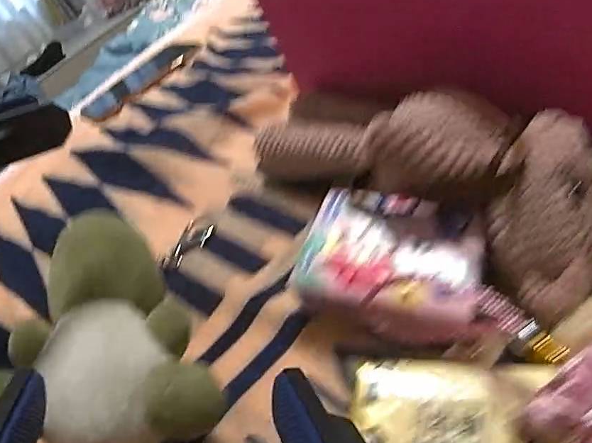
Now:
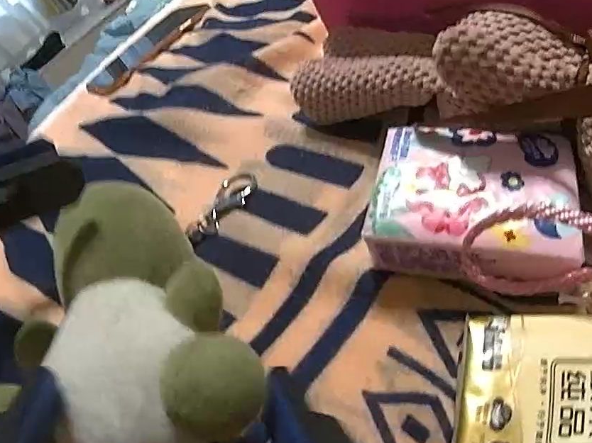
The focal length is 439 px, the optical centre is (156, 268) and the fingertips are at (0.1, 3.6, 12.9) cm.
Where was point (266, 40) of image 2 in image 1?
[244, 90]
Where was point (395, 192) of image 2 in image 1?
[320, 250]
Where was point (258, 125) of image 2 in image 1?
[224, 173]
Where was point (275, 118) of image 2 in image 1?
[241, 168]
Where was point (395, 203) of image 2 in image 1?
[317, 259]
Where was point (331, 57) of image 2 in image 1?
[292, 121]
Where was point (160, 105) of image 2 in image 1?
[144, 142]
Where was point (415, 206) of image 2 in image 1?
[334, 263]
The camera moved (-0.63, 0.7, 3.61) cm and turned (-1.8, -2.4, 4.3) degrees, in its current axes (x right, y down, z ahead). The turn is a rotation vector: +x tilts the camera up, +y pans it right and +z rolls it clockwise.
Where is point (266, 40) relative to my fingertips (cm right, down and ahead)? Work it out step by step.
In image 1: (244, 90)
Lens distortion: too large to triangulate
Estimated depth ≈ 27.2 cm
Right of the camera ≈ 7.7 cm
Down from the camera ≈ -16.1 cm
Offset = (right, down, depth) − fingertips = (7.7, -16.1, 27.2) − (0.1, 3.6, 12.9) = (7.6, -19.7, 14.3) cm
Between the fingers? no
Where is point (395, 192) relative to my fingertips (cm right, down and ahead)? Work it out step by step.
In image 1: (320, 250)
Lens distortion: too large to triangulate
Estimated depth ≈ 12.2 cm
Right of the camera ≈ 7.5 cm
Down from the camera ≈ -2.4 cm
Offset = (right, down, depth) − fingertips = (7.5, -2.4, 12.2) − (0.1, 3.6, 12.9) = (7.4, -6.0, -0.7) cm
Between the fingers? no
